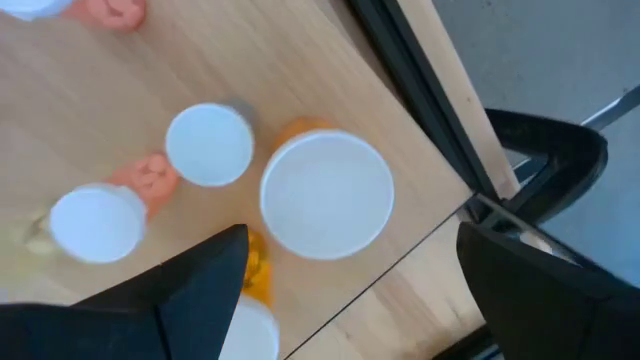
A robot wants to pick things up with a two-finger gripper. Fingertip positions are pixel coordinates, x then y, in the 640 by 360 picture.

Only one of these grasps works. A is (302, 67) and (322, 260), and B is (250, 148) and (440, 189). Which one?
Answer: A

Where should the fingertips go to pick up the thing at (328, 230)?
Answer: [[323, 263], [328, 64]]

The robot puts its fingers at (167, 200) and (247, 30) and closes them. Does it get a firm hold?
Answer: Yes

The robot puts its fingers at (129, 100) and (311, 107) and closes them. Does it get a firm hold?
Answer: No

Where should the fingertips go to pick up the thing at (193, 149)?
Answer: [[182, 201], [273, 52]]

